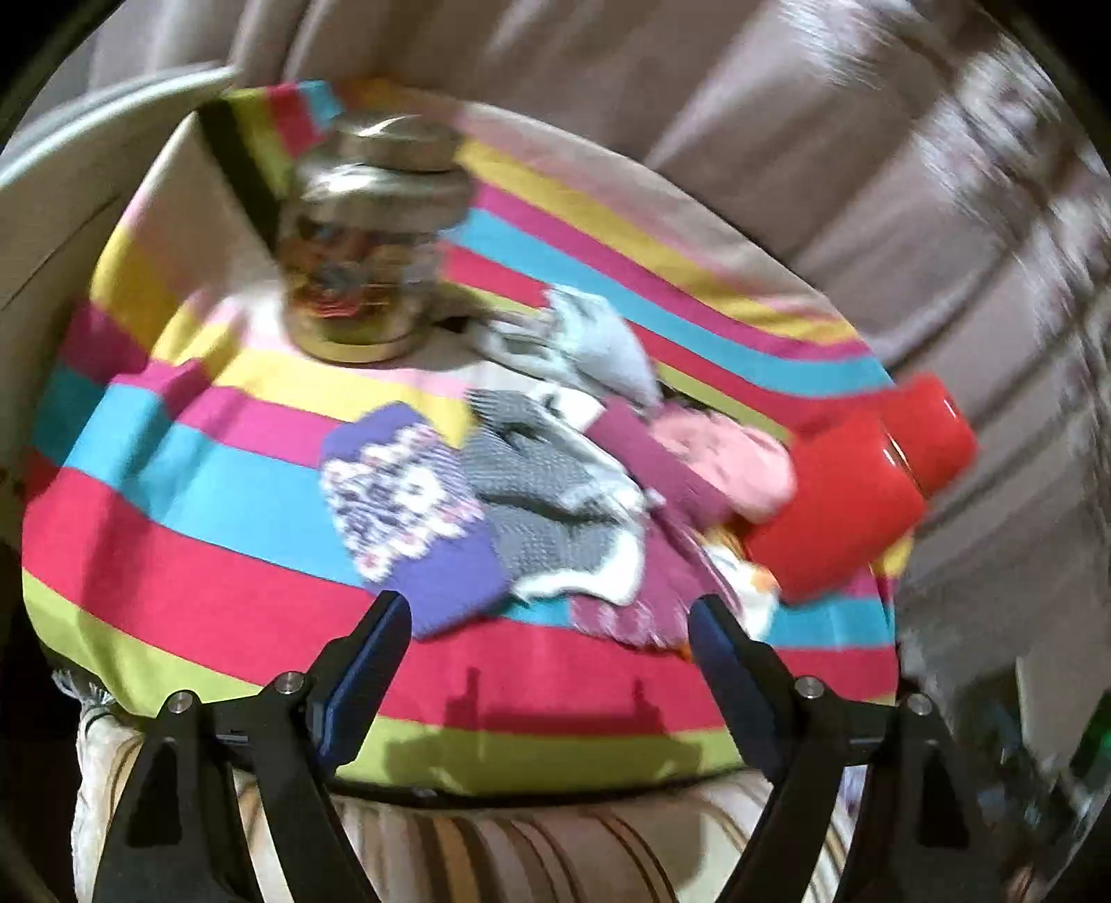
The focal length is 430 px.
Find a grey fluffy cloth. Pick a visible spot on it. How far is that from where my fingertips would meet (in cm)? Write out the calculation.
Where the fingertips would meet: at (547, 586), depth ≈ 13.1 cm
Grey fluffy cloth: at (564, 509), depth ≈ 24.1 cm
Forward = object depth - fingertip depth = 24.1 - 13.1 = 11.0 cm
Right of the fingertips ≈ 1.0 cm
Down from the fingertips ≈ -1.5 cm
Straight-line distance = √(forward² + right² + down²) = √(11.0² + 1.0² + (-1.5)²) = 11.1 cm
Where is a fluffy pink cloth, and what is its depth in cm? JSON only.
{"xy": [730, 456], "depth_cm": 28.9}
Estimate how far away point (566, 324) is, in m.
0.301
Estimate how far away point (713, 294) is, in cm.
57.4
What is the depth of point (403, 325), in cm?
29.4
